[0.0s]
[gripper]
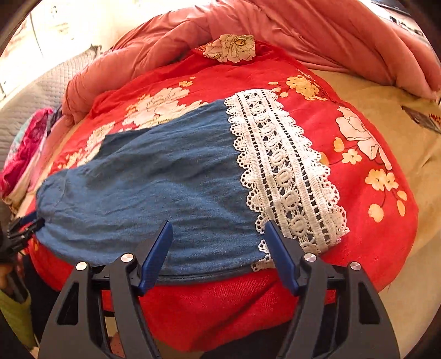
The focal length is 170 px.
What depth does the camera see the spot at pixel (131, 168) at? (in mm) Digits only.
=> 175
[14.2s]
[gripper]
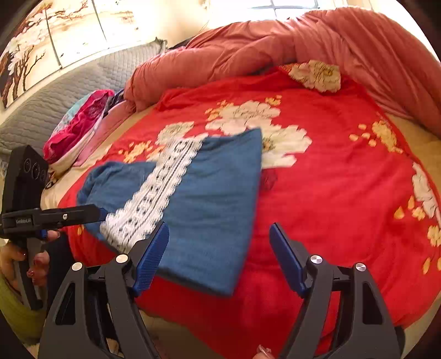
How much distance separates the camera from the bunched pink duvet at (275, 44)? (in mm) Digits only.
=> 397
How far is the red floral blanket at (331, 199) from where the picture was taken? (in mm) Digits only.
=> 157
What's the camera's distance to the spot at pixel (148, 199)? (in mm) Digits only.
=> 213
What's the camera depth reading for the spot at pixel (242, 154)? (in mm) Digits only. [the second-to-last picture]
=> 150
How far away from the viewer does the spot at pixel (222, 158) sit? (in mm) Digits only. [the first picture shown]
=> 155
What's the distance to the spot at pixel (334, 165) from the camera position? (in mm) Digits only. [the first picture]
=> 125
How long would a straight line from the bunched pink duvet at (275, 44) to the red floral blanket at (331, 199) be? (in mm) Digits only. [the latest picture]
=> 530
